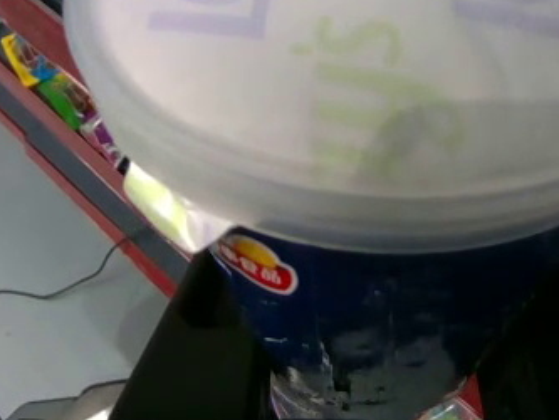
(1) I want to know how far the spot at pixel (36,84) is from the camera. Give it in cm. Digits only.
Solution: 92.8
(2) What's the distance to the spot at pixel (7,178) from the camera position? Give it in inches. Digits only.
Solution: 55.6
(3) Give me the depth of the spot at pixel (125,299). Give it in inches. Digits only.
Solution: 49.8
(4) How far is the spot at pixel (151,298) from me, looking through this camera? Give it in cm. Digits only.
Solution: 125.0
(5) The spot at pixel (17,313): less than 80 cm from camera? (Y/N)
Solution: N.
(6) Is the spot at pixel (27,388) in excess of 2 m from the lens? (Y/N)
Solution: N.
